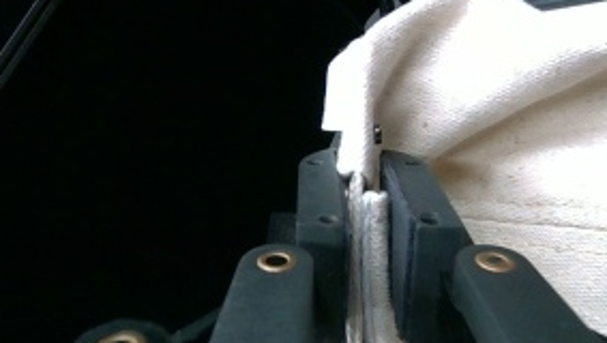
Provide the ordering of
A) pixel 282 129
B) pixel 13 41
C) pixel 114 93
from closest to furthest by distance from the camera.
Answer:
pixel 13 41, pixel 114 93, pixel 282 129

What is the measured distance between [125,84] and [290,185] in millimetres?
513

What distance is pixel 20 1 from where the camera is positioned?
3.018ft

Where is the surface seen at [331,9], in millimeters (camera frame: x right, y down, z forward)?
(83, -474, 1349)

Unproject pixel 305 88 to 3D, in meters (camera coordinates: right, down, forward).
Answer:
(0.008, -0.236, 1.326)

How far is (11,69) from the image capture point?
3.029 feet

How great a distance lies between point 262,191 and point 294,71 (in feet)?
1.136

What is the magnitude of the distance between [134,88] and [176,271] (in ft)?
1.476

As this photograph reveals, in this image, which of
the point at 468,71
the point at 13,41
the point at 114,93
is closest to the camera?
the point at 468,71

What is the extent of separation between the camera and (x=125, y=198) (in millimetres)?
1079

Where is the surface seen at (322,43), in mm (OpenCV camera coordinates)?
(58, -372, 1348)

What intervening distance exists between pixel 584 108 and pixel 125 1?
3.497 feet

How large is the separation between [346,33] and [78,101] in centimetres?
77.3

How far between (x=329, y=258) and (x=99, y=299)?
44.41 inches

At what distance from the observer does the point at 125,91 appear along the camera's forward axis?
1050 mm

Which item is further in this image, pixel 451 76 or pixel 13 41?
pixel 13 41

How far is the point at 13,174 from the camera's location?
37.43 inches

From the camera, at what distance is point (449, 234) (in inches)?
3.00

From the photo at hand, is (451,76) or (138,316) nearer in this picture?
(451,76)

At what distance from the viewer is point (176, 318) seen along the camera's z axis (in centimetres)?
117.6

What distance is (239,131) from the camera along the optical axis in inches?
48.06

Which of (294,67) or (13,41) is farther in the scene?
(294,67)

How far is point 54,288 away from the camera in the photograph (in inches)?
40.07
